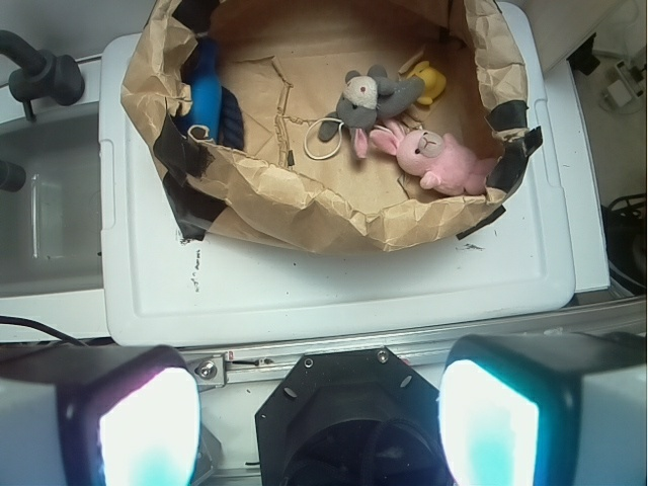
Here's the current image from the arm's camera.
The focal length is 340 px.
* **the grey plush at (367, 99) depth value:** 27.1 cm
* **the spot at (242, 38) distance to camera:** 31.4 cm
* **Euclidean the yellow duck at (432, 82)–the pink bunny at (436, 159):** 7.5 cm
